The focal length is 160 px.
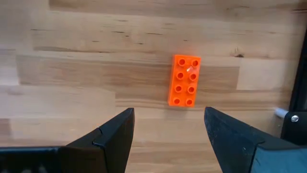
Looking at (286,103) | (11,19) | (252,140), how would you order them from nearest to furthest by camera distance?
(252,140) → (11,19) → (286,103)

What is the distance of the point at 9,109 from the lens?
0.665 feet

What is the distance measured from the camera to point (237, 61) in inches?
8.40

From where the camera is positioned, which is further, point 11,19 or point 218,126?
point 11,19

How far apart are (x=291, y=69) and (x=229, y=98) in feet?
0.327

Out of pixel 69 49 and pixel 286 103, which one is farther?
pixel 286 103

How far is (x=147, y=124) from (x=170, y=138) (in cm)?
4.1

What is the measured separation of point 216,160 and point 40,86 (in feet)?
0.903

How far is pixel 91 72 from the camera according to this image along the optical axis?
0.202 meters

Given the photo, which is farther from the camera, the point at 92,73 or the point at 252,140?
the point at 92,73

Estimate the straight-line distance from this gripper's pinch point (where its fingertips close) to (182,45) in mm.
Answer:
121

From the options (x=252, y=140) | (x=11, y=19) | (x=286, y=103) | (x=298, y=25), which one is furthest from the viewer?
(x=286, y=103)

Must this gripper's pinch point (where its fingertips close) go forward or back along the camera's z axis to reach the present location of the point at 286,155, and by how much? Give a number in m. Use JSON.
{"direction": "back", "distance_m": 0.062}

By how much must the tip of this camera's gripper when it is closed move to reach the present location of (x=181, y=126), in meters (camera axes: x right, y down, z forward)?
(0.027, 0.038, 0.117)

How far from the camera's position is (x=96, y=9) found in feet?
0.614

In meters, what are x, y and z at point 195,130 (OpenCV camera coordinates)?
(0.057, 0.063, 0.229)

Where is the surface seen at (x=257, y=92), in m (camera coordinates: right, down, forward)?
(0.147, 0.009, 0.225)

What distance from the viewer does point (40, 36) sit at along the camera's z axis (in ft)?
0.619

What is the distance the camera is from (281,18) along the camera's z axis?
20.6cm

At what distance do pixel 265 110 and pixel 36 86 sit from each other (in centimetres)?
32.3

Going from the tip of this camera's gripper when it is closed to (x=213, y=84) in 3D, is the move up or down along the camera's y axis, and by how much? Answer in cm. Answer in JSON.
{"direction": "up", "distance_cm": 2.2}

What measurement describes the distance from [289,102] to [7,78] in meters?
0.391

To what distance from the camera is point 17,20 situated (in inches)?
7.21

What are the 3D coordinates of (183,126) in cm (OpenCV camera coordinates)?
(3.9, 5.7, 22.6)

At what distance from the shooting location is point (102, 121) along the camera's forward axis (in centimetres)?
21.6

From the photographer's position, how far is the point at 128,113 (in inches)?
3.71

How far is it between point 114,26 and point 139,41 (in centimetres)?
3.6
